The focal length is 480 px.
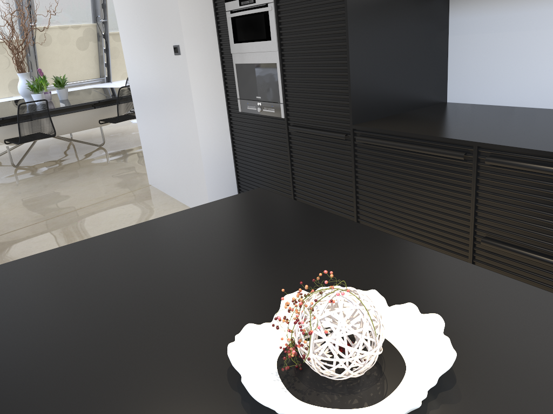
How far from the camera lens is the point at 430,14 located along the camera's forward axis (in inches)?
109

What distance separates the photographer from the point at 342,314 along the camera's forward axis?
70 cm

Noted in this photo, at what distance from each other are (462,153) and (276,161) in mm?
1528

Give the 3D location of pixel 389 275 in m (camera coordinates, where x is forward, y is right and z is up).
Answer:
(1.03, 0.24, -0.15)

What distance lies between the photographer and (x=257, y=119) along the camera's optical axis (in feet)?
11.3

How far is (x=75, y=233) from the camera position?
12.8 feet

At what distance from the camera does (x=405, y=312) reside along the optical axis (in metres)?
0.84

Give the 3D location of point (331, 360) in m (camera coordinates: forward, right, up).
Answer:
(0.69, 0.08, -0.22)

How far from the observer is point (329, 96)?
272cm

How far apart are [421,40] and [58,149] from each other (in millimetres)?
6339

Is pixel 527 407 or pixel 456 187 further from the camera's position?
pixel 456 187

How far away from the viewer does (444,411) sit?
0.66 metres

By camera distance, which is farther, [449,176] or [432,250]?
[449,176]

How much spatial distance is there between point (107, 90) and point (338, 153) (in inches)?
246

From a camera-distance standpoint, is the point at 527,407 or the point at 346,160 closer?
the point at 527,407

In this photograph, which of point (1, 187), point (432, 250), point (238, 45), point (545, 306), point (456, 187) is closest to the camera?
point (545, 306)

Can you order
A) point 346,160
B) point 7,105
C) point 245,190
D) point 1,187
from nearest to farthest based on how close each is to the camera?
1. point 346,160
2. point 245,190
3. point 1,187
4. point 7,105

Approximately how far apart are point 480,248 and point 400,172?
1.78 feet

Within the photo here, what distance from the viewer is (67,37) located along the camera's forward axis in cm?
943

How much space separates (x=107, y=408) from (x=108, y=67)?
1048 centimetres

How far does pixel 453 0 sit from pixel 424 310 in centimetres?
251

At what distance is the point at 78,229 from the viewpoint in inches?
156

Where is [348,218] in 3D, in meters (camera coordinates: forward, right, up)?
(2.90, 0.43, -0.07)
